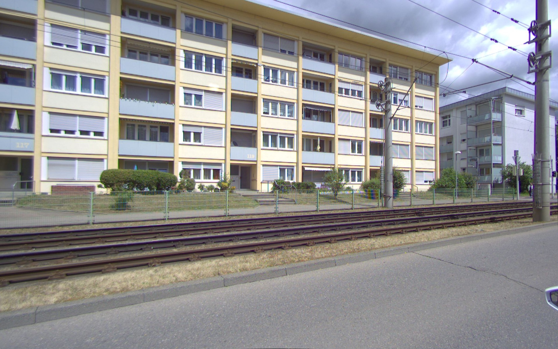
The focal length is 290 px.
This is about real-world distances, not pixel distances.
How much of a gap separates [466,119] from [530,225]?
3946 centimetres

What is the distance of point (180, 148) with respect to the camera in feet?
67.8

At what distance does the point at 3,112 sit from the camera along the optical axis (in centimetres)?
1739

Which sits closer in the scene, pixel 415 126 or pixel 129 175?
pixel 129 175

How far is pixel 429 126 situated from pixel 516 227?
86.5 ft

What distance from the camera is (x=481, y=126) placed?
42367 millimetres

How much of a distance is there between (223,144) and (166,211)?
11.2 meters

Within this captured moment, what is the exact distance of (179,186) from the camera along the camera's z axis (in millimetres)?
19914

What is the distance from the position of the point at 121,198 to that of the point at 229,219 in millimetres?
5841

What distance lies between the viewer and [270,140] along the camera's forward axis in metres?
24.3

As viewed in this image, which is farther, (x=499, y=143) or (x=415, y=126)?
(x=499, y=143)

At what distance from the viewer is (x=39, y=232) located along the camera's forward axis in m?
8.23

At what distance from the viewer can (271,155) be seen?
77.9 ft

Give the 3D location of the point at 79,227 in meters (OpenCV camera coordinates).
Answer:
(-6.19, 1.50, 8.77)

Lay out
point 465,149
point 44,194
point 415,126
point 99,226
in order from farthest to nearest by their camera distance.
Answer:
point 465,149, point 415,126, point 44,194, point 99,226

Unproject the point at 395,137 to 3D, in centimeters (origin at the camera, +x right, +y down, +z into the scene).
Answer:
(1196, -391, 2977)

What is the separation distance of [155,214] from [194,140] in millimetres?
10639

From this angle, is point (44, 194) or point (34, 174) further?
point (34, 174)

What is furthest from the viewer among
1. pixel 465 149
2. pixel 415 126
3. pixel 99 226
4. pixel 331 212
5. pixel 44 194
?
pixel 465 149

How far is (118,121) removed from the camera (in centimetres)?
1990

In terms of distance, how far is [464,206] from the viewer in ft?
56.3

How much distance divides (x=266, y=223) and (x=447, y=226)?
6056 millimetres

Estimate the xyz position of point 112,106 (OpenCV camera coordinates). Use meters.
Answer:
(-11.02, -4.41, 18.67)
